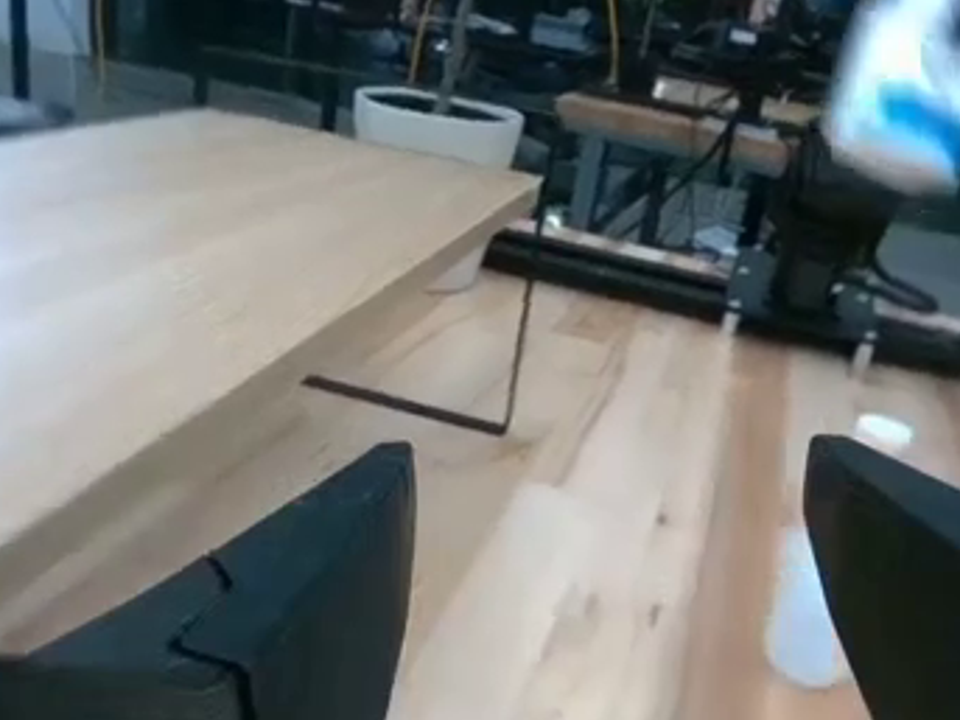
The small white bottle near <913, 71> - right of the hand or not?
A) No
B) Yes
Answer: B) Yes
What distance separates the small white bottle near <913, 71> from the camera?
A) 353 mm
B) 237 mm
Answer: A) 353 mm
